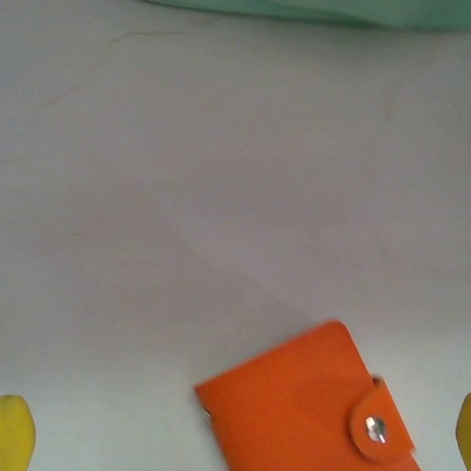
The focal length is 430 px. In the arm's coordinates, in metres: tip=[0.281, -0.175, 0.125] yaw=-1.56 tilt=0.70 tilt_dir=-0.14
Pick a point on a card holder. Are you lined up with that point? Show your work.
Card holder: at (314, 440)
Going straight down, the gripper lands at: (217, 391)
Offset right in the picture ≈ 0.042 m
Offset up in the picture ≈ -0.021 m
Picture right, in the arm's axes = (cos(yaw), sin(yaw)) = (cos(-1.56), sin(-1.56)) = (0.011, -1.000)
Picture up, in the arm's axes = (-sin(yaw), cos(yaw)) = (1.000, 0.011)
Move = offset right × picture right + offset up × picture up = 0.042 × (0.011, -1.000) + (-0.021) × (1.000, 0.011) = (-0.021, -0.042) m
Goal = tip + move = (0.281, -0.175) + (-0.021, -0.042) = (0.260, -0.217) m
Distance to move = √((-0.021)² + (-0.042)²) = 0.047 m
Lined up (within 0.02 m)? 0.047 ≥ 0.02, so no
